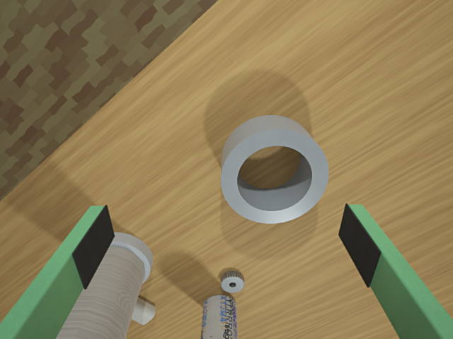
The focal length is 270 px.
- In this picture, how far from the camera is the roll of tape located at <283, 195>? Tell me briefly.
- Somewhere near 12.3 in.
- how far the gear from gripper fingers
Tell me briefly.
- Looks like 12.3 in.
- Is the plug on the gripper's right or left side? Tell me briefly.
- Left, I think.
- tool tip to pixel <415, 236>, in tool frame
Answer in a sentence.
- Move the gripper 10.2 in to the right, 7.0 in down and 7.6 in forward.
